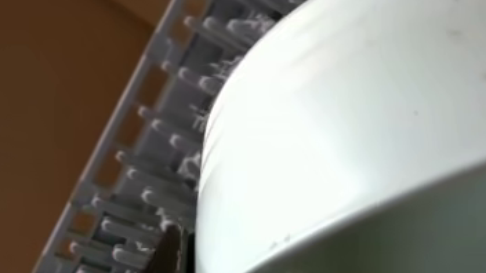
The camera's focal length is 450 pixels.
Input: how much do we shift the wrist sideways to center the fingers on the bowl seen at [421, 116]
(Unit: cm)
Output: 3.0 cm right, roughly.
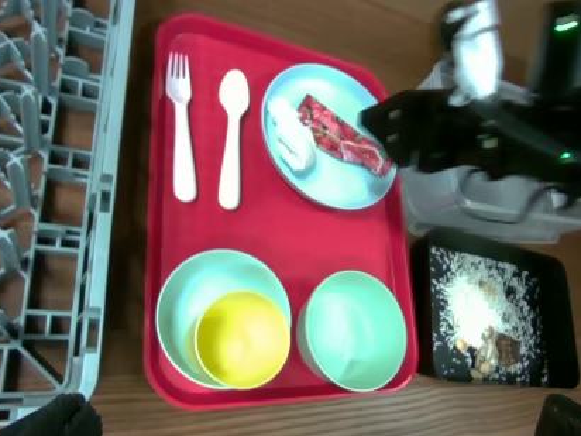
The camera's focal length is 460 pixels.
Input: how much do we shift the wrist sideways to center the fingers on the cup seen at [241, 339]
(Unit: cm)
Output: 5.9 cm left, roughly.
